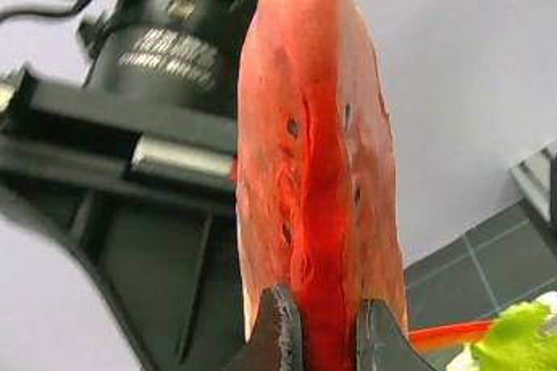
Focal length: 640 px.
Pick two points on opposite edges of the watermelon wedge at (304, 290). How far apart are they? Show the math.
Real size ≈ 3.7 cm
Edges: (246, 295), (402, 282)
Size in pixels = √((402 − 246)² + (295 − 282)²) = 157 px
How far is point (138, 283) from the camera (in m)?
0.200
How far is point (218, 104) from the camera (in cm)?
21.2
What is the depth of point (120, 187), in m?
0.193
